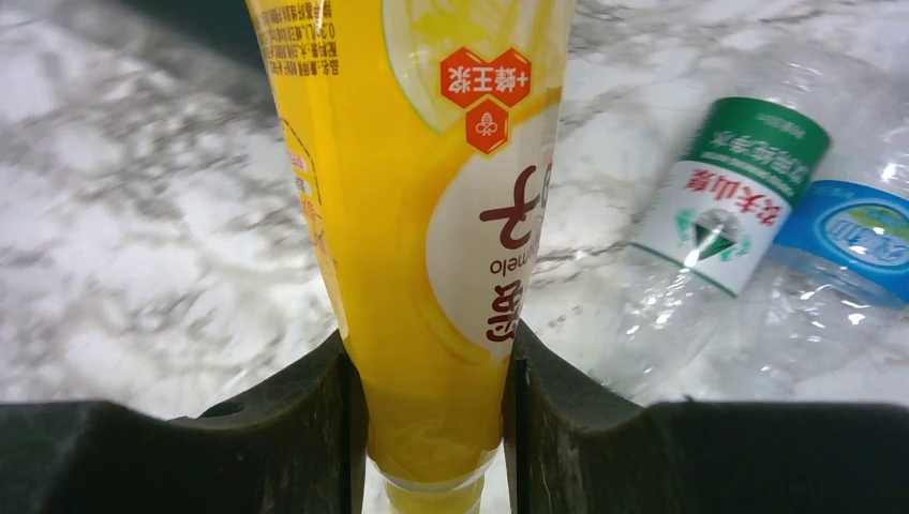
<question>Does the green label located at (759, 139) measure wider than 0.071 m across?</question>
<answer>No.</answer>
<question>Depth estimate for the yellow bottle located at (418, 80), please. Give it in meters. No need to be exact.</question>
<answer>About 0.06 m from the camera.</answer>
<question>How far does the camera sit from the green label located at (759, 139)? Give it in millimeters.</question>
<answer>It's roughly 226 mm from the lens.</answer>
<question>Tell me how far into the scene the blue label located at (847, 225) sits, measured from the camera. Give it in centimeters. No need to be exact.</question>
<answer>I'd estimate 22 cm.</answer>
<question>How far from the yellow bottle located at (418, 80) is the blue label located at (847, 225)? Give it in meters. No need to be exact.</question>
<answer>0.24 m or so.</answer>
